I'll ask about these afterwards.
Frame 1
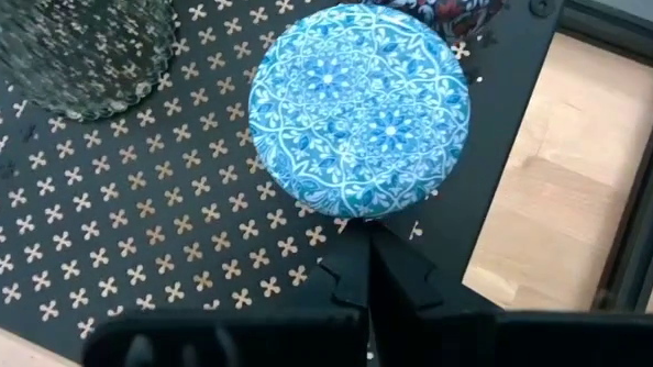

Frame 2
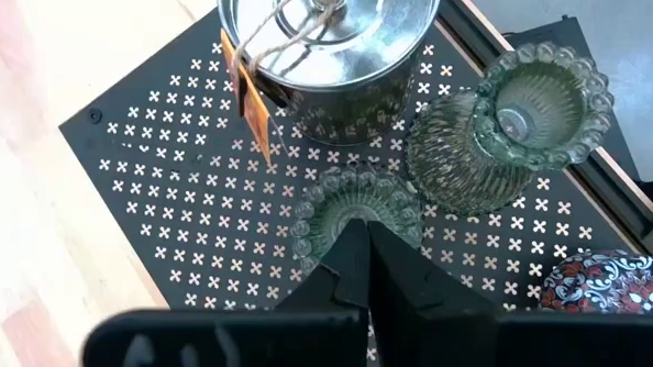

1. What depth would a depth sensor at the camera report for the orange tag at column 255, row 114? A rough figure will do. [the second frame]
That's 12 centimetres.
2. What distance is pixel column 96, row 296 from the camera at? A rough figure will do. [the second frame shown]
35 centimetres from the camera.
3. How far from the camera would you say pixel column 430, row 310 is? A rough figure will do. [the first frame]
6 centimetres or so.
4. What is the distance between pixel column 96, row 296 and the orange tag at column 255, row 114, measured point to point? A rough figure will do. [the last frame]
They're about 33 centimetres apart.
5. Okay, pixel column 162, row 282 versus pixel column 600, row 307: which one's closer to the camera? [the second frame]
Closer: pixel column 600, row 307
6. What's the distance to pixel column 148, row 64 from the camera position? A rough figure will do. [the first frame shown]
The depth is 13 centimetres.
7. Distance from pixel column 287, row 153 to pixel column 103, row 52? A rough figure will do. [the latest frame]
I get 30 centimetres.
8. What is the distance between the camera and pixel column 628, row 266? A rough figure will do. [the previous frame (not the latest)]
Estimated at 24 centimetres.
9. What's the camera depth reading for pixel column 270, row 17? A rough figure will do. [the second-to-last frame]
About 14 centimetres from the camera.
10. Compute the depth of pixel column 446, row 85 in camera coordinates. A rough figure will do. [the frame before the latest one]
Maybe 10 centimetres.
